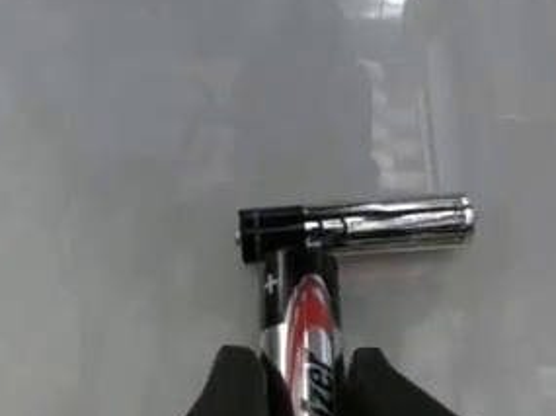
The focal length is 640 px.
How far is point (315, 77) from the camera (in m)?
0.138
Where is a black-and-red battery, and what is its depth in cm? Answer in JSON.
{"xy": [305, 360], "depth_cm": 9.4}
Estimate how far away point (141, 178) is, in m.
0.129
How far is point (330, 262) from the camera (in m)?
0.107
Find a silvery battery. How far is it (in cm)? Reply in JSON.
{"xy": [361, 229], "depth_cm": 11.0}
